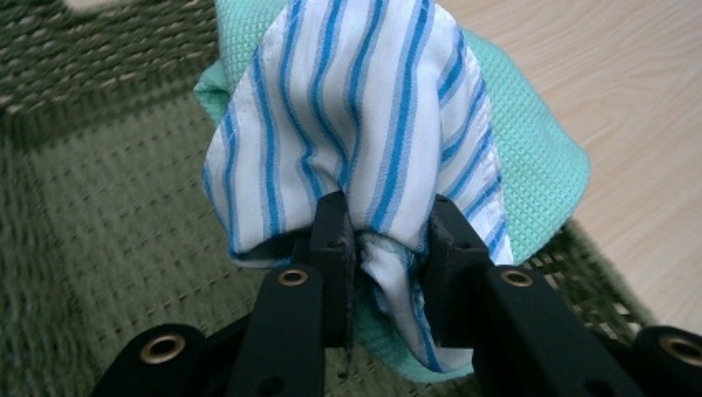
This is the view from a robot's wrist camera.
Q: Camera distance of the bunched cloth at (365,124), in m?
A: Its depth is about 0.08 meters.
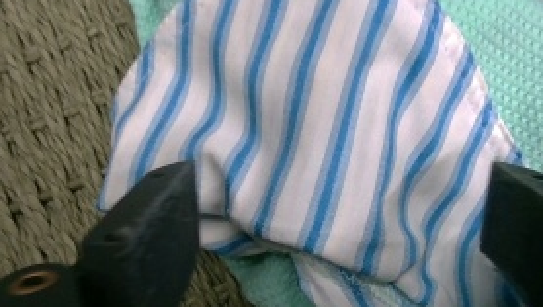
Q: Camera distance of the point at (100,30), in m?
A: Its depth is about 0.15 meters.
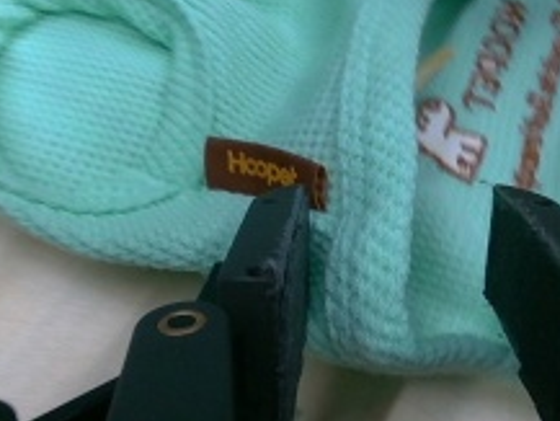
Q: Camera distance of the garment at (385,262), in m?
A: Its depth is about 0.09 meters.
